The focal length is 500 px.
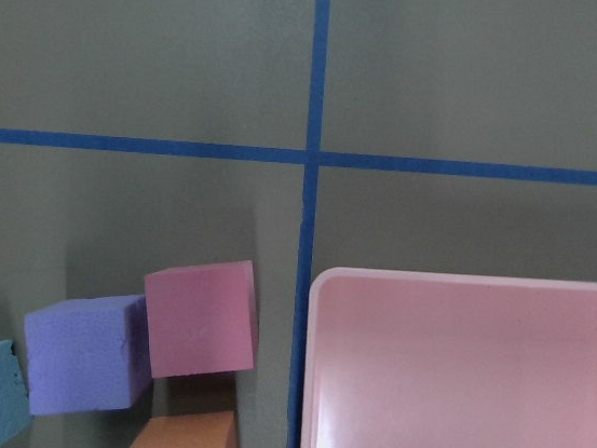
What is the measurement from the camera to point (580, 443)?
0.36 metres

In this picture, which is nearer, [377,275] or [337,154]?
[377,275]

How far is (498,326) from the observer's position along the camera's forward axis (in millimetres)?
354

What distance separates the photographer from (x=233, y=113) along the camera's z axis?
350mm

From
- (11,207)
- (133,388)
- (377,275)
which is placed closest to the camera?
(377,275)

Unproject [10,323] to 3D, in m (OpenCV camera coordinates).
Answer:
(-0.202, 0.070, 0.344)

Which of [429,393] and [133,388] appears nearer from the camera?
[133,388]

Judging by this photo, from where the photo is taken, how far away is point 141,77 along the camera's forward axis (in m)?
0.35

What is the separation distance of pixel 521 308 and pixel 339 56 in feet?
0.72

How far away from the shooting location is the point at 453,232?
1.168 ft

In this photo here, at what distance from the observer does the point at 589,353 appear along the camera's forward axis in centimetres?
35.7

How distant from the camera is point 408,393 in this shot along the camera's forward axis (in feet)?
1.15

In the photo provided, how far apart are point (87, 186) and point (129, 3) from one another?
13.3 cm

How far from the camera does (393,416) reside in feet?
1.15

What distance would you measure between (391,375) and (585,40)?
275 millimetres

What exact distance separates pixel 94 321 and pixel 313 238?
0.15 m

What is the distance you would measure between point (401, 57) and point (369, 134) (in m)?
0.06

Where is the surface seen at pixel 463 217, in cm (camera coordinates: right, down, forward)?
(11.7, -0.5, 35.6)

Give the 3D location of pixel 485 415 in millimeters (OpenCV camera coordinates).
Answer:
(130, 133, 354)

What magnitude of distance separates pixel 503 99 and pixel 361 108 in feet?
0.33

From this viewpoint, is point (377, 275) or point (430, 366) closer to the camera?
point (377, 275)

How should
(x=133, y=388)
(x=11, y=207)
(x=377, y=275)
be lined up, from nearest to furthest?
1. (x=377, y=275)
2. (x=133, y=388)
3. (x=11, y=207)

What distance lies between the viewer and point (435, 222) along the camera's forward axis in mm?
355
